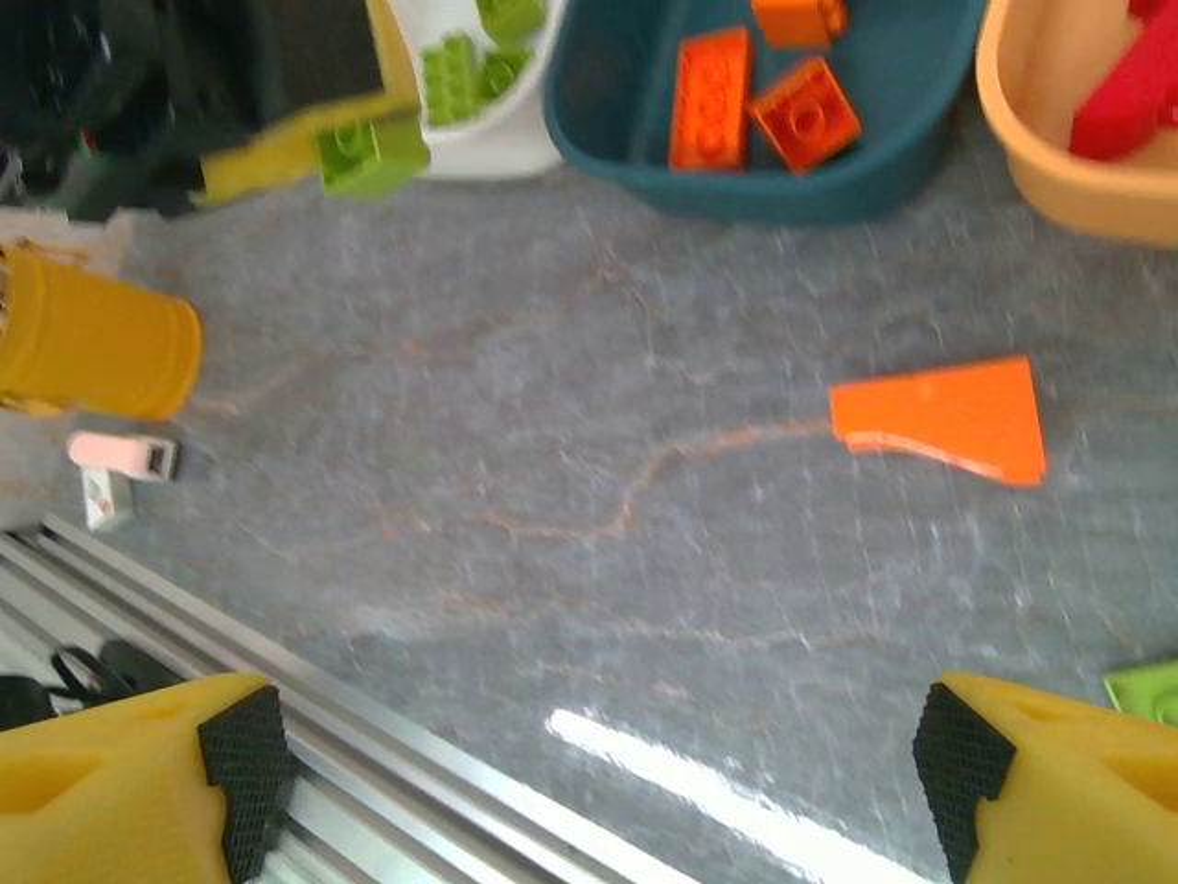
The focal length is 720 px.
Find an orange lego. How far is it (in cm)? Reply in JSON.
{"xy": [941, 420], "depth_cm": 24.1}
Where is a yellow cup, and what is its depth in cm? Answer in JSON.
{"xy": [92, 336], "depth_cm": 43.7}
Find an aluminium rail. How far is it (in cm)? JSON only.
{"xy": [345, 715], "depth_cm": 38.6}
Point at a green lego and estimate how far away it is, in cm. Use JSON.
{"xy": [1151, 687], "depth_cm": 22.0}
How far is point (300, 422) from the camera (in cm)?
43.8
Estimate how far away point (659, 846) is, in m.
0.294
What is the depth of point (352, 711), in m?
0.384
